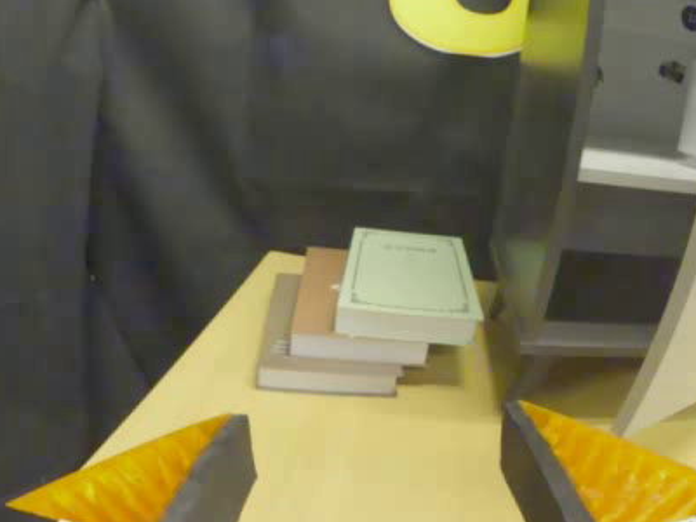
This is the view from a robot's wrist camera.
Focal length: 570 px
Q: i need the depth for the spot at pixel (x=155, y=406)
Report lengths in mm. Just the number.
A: 591
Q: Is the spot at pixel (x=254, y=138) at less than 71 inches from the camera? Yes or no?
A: yes
